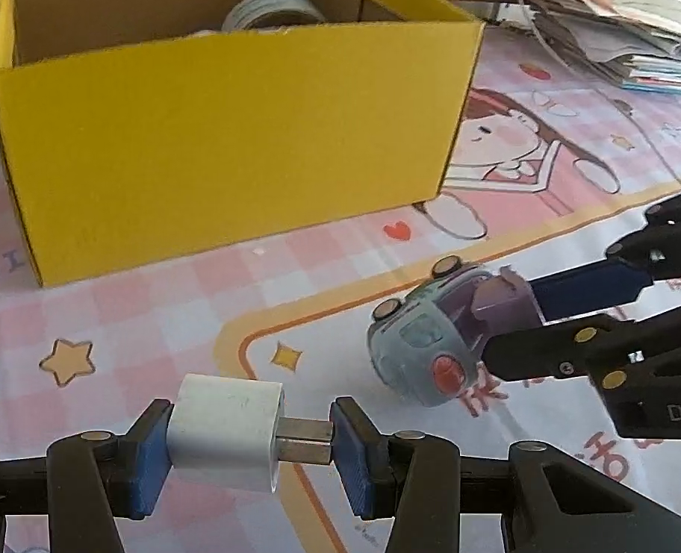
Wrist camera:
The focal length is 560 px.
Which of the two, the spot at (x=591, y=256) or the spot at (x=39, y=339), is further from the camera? The spot at (x=591, y=256) is farther.
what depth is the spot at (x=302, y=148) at About 26.5 cm from the camera.
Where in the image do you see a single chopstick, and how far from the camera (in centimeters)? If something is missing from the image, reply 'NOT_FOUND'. NOT_FOUND
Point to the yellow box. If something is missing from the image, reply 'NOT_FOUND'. (x=227, y=150)
